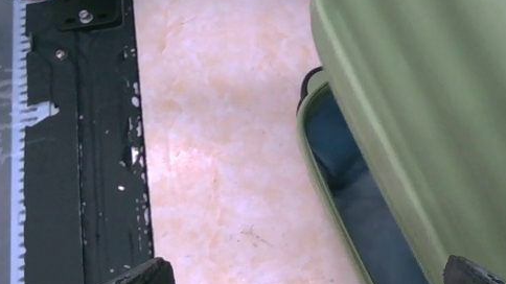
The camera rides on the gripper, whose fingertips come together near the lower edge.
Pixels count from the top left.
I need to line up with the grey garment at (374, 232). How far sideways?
That's 5.3 centimetres right.
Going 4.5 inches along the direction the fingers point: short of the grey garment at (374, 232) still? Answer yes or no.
Yes.
